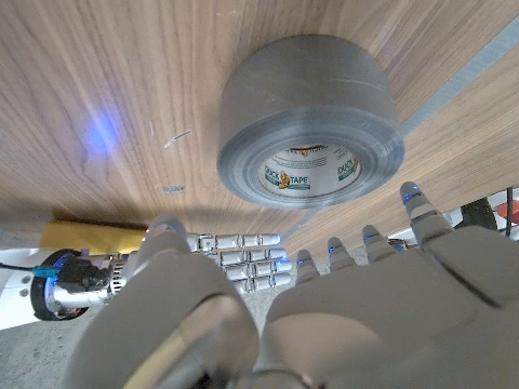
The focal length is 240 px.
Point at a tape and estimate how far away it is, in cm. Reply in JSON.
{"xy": [306, 134], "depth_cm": 14.2}
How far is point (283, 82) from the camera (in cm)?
13.3
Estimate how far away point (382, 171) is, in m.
0.185
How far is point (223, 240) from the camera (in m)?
0.327
